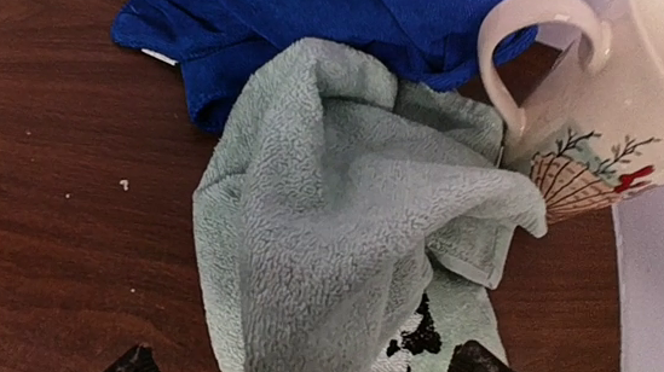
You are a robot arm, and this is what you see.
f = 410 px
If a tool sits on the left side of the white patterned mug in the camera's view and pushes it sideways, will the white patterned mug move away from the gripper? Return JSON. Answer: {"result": "yes"}
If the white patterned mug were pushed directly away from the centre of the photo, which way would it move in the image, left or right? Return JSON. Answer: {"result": "right"}
